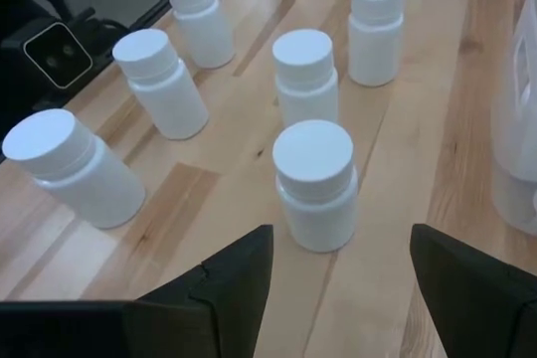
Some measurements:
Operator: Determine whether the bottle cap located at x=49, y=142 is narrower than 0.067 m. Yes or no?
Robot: yes
